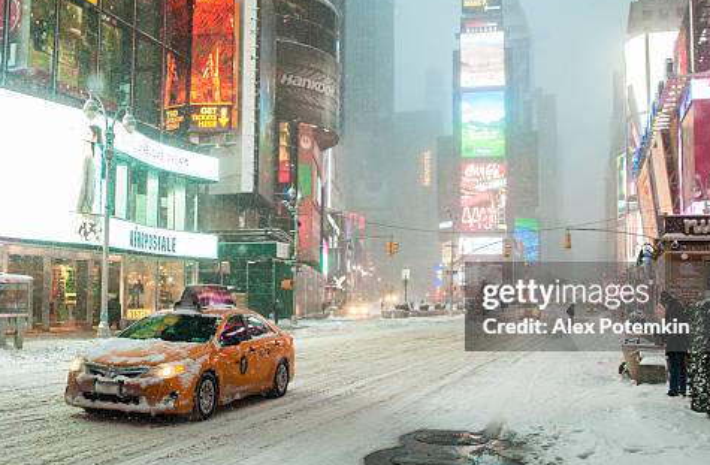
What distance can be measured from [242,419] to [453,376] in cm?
721

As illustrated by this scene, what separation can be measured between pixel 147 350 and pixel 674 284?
77.7 ft

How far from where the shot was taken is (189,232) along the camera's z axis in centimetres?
4433

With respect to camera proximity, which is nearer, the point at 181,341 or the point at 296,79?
the point at 181,341

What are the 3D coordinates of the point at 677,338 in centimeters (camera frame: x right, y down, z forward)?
(514, 169, 1215)

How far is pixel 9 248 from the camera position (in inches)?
1271

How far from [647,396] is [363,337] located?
21.3 metres

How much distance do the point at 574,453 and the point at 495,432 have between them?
5.00 feet

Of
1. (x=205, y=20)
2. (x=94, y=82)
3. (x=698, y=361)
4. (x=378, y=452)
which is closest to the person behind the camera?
(x=378, y=452)

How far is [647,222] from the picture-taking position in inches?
2234

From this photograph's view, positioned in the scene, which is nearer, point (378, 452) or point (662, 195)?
point (378, 452)

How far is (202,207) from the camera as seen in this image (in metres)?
52.8

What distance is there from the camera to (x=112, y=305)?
102 ft

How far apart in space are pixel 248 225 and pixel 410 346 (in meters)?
37.5

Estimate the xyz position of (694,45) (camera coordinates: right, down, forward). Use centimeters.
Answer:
(2461, -1355, 5459)

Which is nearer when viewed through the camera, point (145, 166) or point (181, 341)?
point (181, 341)

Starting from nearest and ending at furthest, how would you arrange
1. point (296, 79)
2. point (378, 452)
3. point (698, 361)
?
1. point (378, 452)
2. point (698, 361)
3. point (296, 79)

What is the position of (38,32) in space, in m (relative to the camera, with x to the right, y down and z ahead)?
(-14.40, -9.12, 35.25)

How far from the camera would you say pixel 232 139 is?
49704 millimetres

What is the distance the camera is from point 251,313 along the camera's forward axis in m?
12.7

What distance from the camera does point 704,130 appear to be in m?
32.8

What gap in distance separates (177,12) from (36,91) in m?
15.7

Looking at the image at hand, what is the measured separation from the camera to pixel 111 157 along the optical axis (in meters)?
26.8
